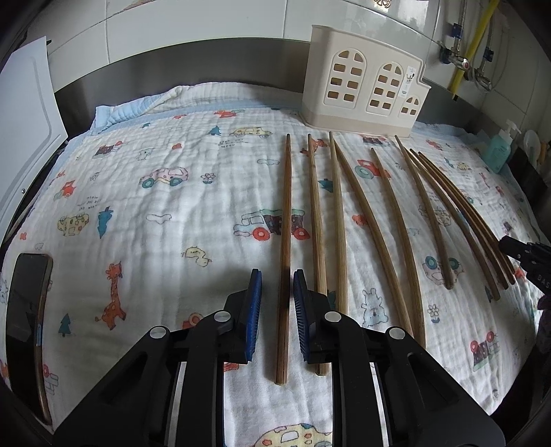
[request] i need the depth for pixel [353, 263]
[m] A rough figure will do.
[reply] Roughly 0.14 m.
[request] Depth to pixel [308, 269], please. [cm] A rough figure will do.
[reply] Somewhere near 14 cm.
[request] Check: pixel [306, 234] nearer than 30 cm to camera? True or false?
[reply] True
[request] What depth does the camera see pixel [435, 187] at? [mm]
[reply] 206 mm or so.
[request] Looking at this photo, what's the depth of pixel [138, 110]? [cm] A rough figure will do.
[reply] About 27 cm from the camera.
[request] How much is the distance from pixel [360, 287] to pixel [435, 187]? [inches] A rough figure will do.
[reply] Approximately 7 in.
